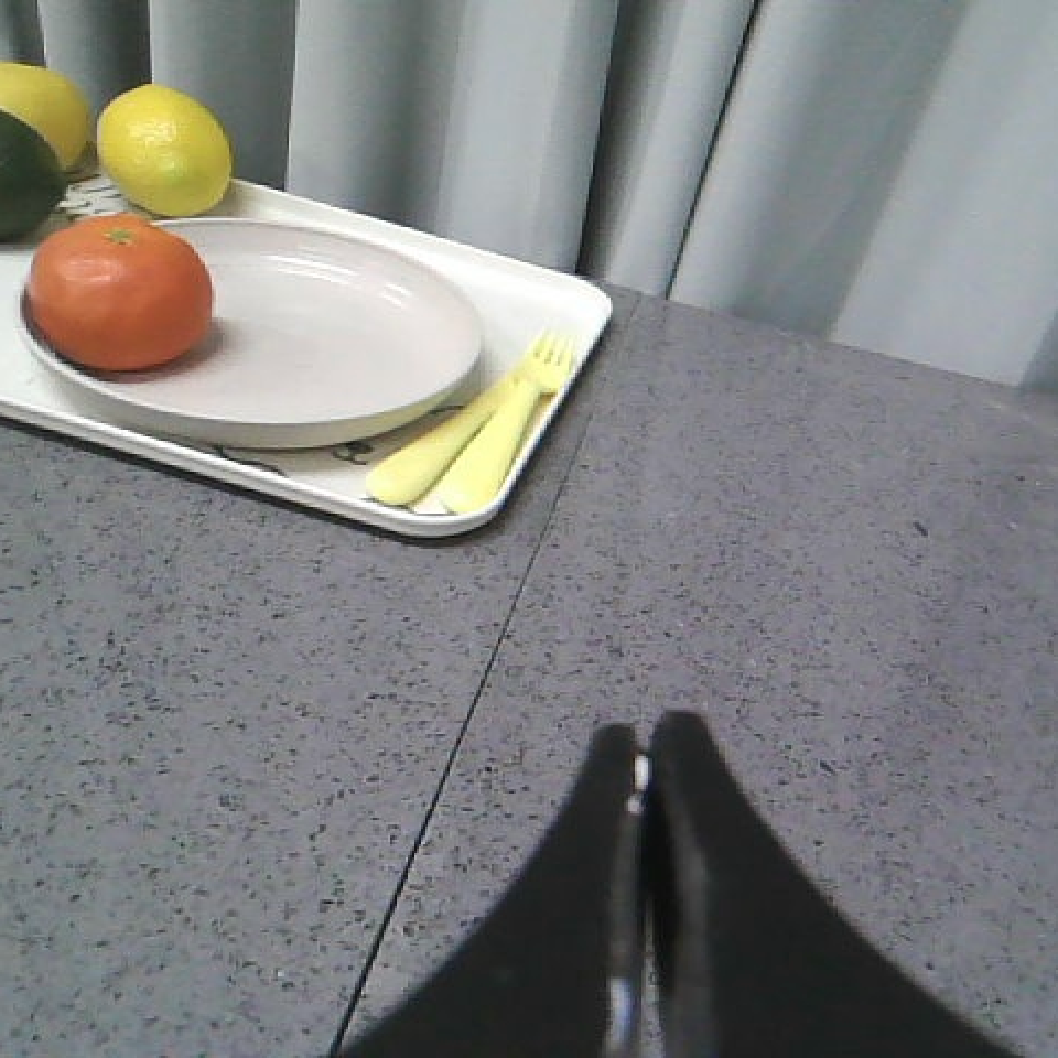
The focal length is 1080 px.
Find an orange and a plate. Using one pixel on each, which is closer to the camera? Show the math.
Orange: pixel (115, 285), depth ≈ 43.9 cm
Plate: pixel (336, 340), depth ≈ 53.6 cm
Depths: 43.9 < 53.6
Answer: orange
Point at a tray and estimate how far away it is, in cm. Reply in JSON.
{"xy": [519, 298], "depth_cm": 61.8}
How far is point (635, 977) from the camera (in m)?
0.069
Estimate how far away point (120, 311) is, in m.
0.440
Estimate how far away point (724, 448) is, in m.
0.533
